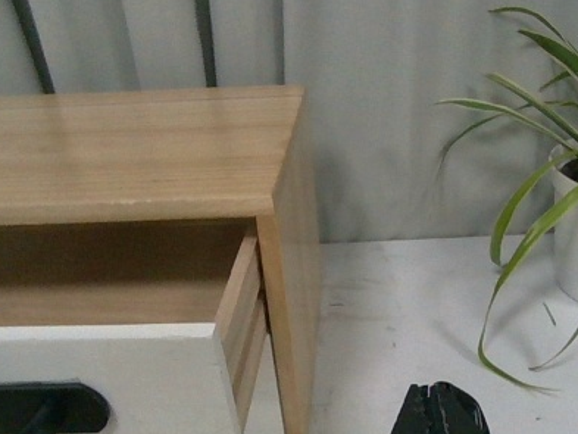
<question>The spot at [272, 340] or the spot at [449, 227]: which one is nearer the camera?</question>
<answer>The spot at [272, 340]</answer>
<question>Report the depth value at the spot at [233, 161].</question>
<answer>About 382mm</answer>
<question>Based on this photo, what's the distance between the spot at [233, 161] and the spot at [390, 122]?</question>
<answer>About 295mm</answer>
